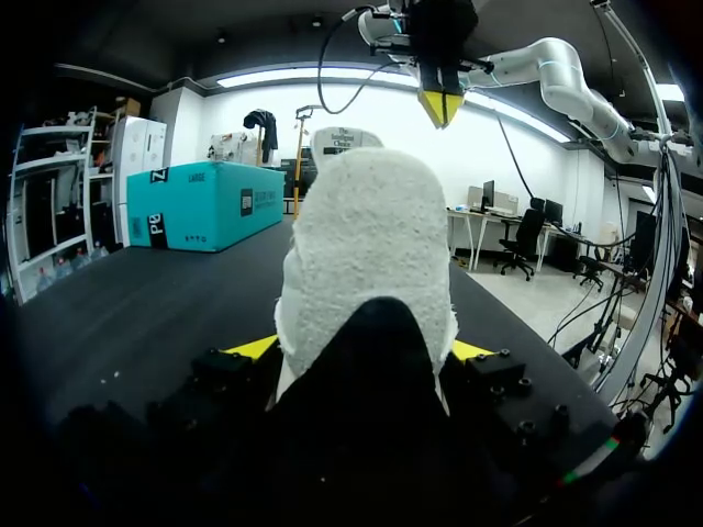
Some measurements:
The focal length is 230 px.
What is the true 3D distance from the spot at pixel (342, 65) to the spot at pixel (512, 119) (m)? 2.76 m.
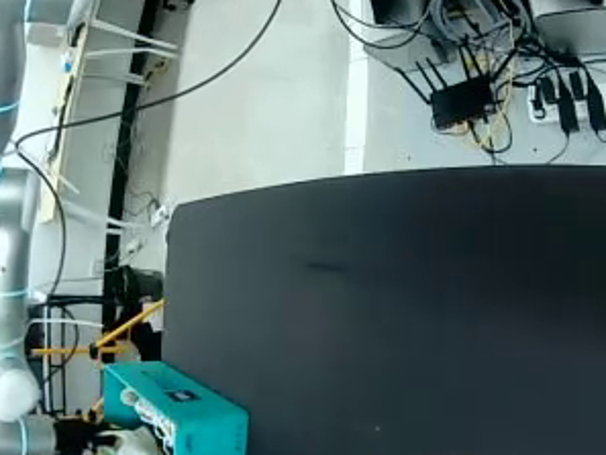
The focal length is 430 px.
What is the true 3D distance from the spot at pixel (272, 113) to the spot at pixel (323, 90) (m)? 0.34 m.
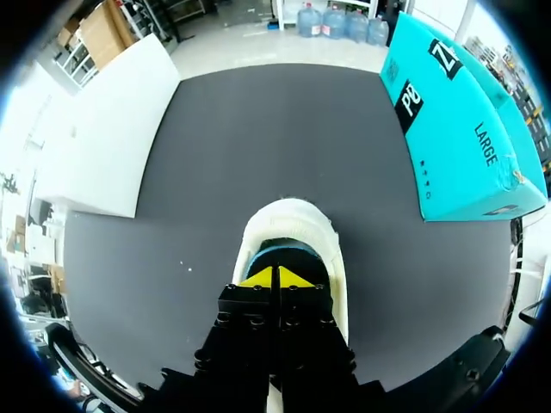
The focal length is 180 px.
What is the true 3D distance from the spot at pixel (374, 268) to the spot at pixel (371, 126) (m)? 0.19 m.
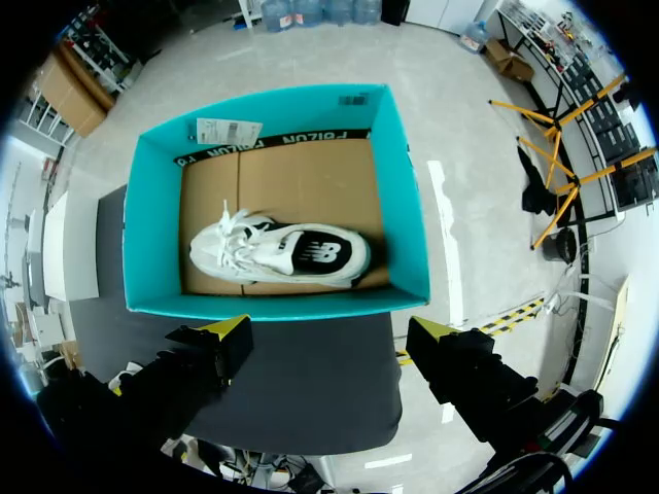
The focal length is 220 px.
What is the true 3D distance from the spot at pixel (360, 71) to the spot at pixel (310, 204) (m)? 1.52 m.
